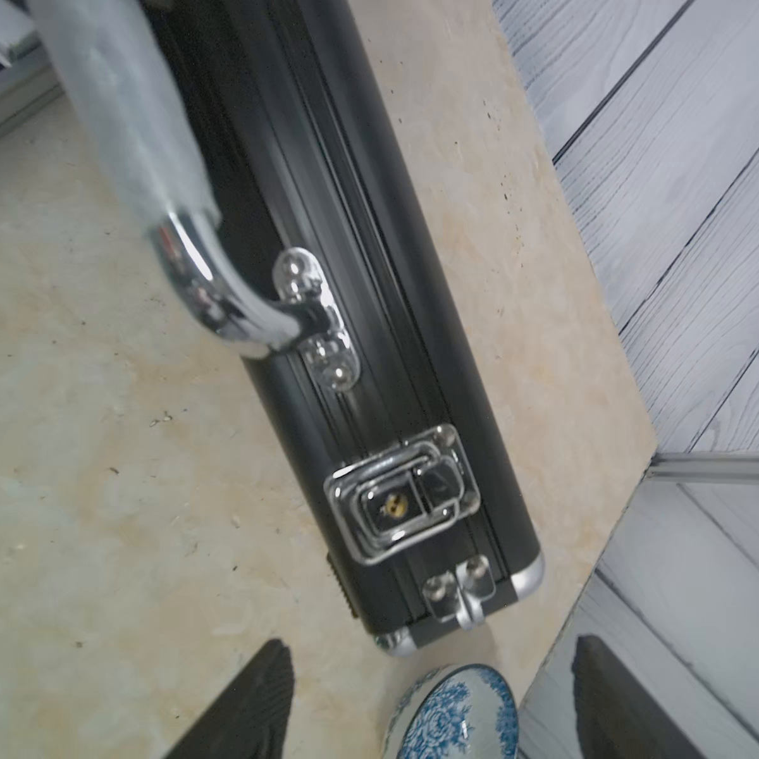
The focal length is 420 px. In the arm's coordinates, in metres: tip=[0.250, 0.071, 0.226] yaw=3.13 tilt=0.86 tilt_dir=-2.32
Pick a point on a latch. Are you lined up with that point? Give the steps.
Latch: at (400, 494)
Spot straight below the gripper: (364, 605)
Gap right in the picture ≈ 0.005 m
Gap up in the picture ≈ 0.029 m
Picture right, in the arm's axes = (cos(yaw), sin(yaw)) = (cos(3.13), sin(3.13)) = (-1.000, 0.012)
Picture up, in the arm's axes = (-sin(yaw), cos(yaw)) = (-0.012, -1.000)
Move = gap right × picture right + gap up × picture up = 0.005 × (-1.000, 0.012) + 0.029 × (-0.012, -1.000) = (-0.005, -0.029) m
Goal = tip + move = (0.250, 0.071) + (-0.005, -0.029) = (0.245, 0.042) m
Length of the move = √((-0.005)² + (-0.029)²) = 0.029 m
Lined up (within 0.02 m)? 0.029 ≥ 0.02, so no
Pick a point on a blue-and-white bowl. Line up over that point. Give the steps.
Blue-and-white bowl: at (453, 715)
Spot straight below the gripper: (364, 605)
Gap right in the picture ≈ 0.153 m
Gap up in the picture ≈ -0.129 m
Picture right, in the arm's axes = (cos(yaw), sin(yaw)) = (cos(3.13), sin(3.13)) = (-1.000, 0.012)
Picture up, in the arm's axes = (-sin(yaw), cos(yaw)) = (-0.012, -1.000)
Move = gap right × picture right + gap up × picture up = 0.153 × (-1.000, 0.012) + (-0.129) × (-0.012, -1.000) = (-0.151, 0.131) m
Goal = tip + move = (0.250, 0.071) + (-0.151, 0.131) = (0.099, 0.202) m
Length of the move = √((-0.151)² + 0.131²) = 0.200 m
Lined up before moving (within 0.02 m)? 0.200 ≥ 0.02, so no
